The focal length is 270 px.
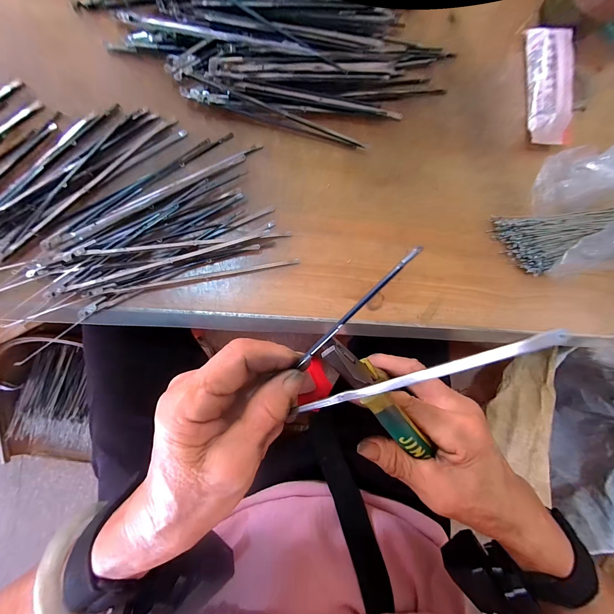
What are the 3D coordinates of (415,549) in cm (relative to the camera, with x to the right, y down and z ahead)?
(10.5, 23.4, 26.2)

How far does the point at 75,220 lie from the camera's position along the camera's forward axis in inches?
9.26

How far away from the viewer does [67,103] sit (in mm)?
241

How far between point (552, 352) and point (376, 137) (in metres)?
0.386

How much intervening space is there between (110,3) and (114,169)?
15.3 centimetres

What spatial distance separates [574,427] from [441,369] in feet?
2.421

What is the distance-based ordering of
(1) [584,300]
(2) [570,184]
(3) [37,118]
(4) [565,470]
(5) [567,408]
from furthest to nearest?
1. (5) [567,408]
2. (4) [565,470]
3. (1) [584,300]
4. (2) [570,184]
5. (3) [37,118]

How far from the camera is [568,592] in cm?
18.2

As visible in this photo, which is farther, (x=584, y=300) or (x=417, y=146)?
(x=584, y=300)

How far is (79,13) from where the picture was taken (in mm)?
245

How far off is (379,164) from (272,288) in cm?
17.7

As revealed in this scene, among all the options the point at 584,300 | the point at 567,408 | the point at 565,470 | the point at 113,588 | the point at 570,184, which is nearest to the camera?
the point at 113,588

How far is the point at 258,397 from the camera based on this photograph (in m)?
0.151

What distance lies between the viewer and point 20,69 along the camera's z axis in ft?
0.774

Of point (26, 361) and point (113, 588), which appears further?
point (26, 361)

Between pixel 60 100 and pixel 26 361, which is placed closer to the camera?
pixel 60 100

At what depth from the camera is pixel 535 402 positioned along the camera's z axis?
0.379 m

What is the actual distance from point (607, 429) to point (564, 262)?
1.554 feet

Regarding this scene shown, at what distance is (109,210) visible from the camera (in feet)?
0.793

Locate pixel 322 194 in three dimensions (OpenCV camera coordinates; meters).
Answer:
(0.016, -0.117, 0.281)

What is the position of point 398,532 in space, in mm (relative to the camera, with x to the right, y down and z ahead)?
(90, 221, 265)

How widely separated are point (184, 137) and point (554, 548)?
43.5 centimetres

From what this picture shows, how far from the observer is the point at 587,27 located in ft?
1.056
